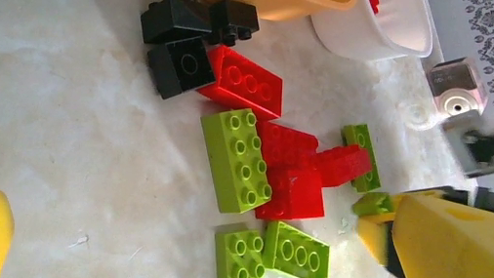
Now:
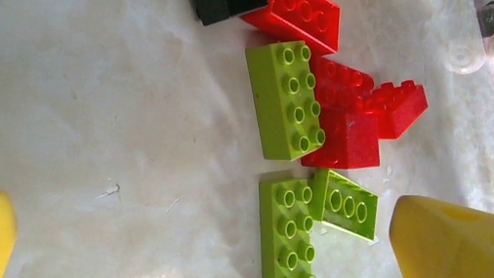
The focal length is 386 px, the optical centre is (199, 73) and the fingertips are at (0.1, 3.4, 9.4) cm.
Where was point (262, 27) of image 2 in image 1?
[214, 98]
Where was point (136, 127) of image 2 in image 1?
[104, 185]
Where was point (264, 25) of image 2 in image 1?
[216, 97]
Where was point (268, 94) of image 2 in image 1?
[221, 155]
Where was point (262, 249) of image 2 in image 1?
out of view
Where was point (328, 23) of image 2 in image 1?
[272, 93]
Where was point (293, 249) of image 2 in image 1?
out of view
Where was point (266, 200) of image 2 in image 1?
[221, 250]
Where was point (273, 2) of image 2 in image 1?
[221, 78]
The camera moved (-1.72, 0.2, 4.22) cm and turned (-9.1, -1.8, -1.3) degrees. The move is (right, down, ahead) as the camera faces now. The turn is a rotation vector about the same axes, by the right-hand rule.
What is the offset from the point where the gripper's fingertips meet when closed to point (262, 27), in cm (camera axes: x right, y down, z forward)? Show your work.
Match in image 1: (214, 98)
Lens distortion: small
Corrected for the turn = (214, 98) rotated by (9.1, 1.8, 1.3) degrees = (226, 37)
Parallax in x = 226 - 262 = -36 px
Pixels from centre = 226 - 199 = 27 px
Depth = (focal length * move right - pixels from centre * move ahead) / parallax = (386 * (-1.72) - 27 * 4.22) / (-36) = (-663.92 - 113.94) / (-36) = -777.86 / (-36) = 21.6 cm
Right of the camera = (x - centre x) * depth / focal length = (262 - 199) * 21.6 / 386 = 3.5 cm
Down from the camera = (y - centre y) * depth / focal length = (27 - 73) * 21.6 / 386 = -2.6 cm
From the fingertips = (right, down, depth) - fingertips = (3.5, -2.6, 21.6) - (0.1, 3.4, 9.4) = (3.4, -6.0, 12.2) cm
Between the fingers? no
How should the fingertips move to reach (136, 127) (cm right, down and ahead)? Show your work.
Match in image 1: (104, 185)
Lens distortion: small
Corrected for the turn = (104, 185) rotated by (9.1, 1.8, 1.3) degrees = (118, 118)
Parallax in x = 118 - 136 = -18 px
Pixels from centre = 118 - 199 = -81 px
Depth = (focal length * move right - pixels from centre * move ahead) / parallax = (386 * (-1.72) - (-81) * 4.22) / (-18) = (-663.92 - (-341.82)) / (-18) = -322.1 / (-18) = 17.9 cm
Right of the camera = (x - centre x) * depth / focal length = (136 - 199) * 17.9 / 386 = -2.9 cm
Down from the camera = (y - centre y) * depth / focal length = (127 - 73) * 17.9 / 386 = 2.5 cm
From the fingertips = (right, down, depth) - fingertips = (-2.9, 2.5, 17.9) - (0.1, 3.4, 9.4) = (-3.0, -0.9, 8.5) cm
Between the fingers? no
